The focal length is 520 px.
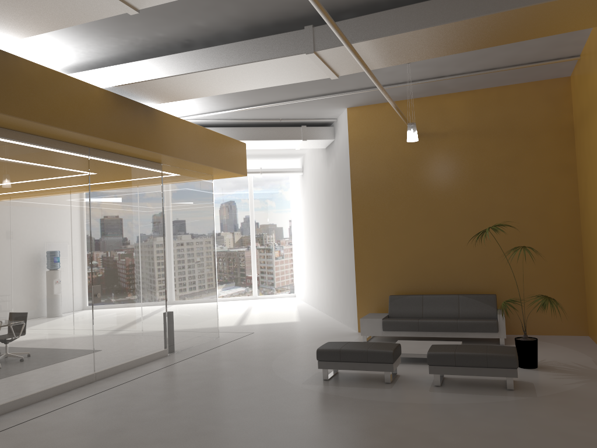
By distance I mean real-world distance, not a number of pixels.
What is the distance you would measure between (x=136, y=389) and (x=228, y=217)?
38.1 feet

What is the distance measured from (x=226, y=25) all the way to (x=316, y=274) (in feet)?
29.0

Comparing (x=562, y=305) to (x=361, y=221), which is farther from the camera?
(x=361, y=221)

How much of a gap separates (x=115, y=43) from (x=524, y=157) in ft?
23.0

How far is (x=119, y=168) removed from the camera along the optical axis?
7.94 m

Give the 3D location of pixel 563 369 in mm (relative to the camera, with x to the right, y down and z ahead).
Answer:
(3429, 1882, 6690)

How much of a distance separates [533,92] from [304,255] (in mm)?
8590

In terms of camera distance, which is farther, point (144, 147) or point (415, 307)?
point (415, 307)

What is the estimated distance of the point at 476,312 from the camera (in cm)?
900

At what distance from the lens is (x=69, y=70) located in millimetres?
7653

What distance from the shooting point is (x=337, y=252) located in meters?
11.7

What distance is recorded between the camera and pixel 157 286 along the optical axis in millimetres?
8630

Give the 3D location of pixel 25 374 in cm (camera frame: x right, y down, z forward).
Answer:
(-325, 179, 616)

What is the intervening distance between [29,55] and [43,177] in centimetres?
181

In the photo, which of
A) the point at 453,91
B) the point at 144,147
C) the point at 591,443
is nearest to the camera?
the point at 591,443

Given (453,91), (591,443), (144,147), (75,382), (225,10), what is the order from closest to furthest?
1. (591,443)
2. (225,10)
3. (75,382)
4. (144,147)
5. (453,91)

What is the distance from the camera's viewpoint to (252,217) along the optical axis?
18.1 meters

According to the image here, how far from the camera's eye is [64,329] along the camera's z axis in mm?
6744

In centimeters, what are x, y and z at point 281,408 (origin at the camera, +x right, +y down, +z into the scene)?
(-19, 200, 561)

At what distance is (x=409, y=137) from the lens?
784 cm

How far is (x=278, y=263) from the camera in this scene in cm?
1818

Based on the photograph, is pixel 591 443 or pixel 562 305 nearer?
pixel 591 443

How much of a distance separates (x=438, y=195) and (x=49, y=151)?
6636 mm
